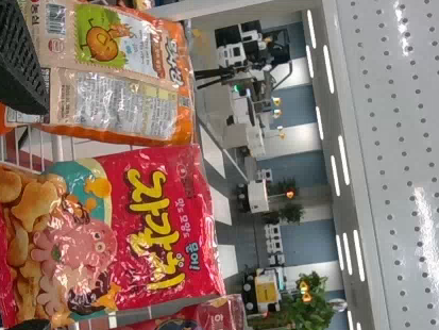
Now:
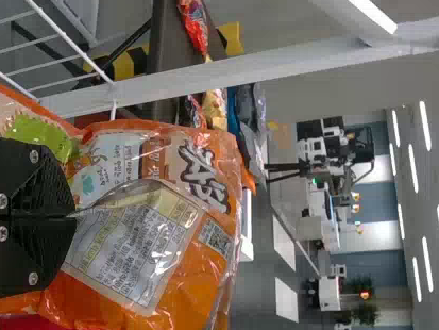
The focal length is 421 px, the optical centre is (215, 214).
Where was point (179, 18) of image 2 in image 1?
out of view
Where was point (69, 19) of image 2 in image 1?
out of view
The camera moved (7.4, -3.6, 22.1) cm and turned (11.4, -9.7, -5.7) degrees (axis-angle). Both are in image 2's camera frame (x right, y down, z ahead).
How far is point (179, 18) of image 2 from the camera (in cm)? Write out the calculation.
In image 1: out of view, so can't triangulate
Depth ~ 126.6 cm
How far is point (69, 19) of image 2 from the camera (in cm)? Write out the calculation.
In image 1: out of view, so can't triangulate
Depth ~ 190.7 cm
